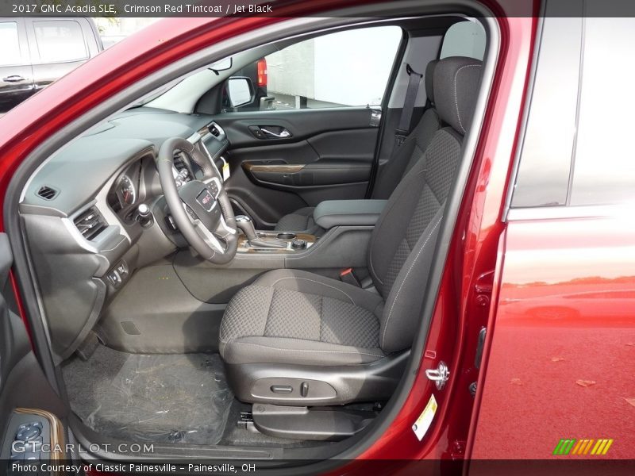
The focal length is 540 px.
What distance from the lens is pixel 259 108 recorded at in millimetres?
3666

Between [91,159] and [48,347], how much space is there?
0.66 meters

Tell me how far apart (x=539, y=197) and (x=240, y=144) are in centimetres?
268

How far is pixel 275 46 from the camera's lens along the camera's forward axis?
2902 mm

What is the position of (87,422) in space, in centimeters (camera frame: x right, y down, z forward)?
(-84, 68, 196)

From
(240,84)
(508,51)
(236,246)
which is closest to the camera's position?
(508,51)

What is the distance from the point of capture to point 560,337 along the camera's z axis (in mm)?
1053

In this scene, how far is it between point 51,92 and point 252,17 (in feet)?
1.60

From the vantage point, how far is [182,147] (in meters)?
2.04

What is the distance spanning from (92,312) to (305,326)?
26.7 inches

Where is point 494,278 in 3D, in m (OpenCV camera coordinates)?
(0.35, 0.08, 1.06)

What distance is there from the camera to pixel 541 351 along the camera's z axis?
3.51ft

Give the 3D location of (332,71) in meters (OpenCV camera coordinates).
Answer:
(0.10, -1.14, 3.67)

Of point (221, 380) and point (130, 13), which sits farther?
point (221, 380)

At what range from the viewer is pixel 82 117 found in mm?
1195

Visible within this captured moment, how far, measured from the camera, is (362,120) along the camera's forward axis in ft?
11.6

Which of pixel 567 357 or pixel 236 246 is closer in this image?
pixel 567 357

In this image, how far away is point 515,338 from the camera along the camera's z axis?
106cm

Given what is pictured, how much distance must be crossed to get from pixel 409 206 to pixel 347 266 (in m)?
0.45

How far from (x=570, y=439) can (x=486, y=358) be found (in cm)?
26

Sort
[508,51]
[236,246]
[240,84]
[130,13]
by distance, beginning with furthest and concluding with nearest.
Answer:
[240,84] > [236,246] > [130,13] > [508,51]

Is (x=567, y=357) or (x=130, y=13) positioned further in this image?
(x=130, y=13)

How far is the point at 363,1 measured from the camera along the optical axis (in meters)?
1.08
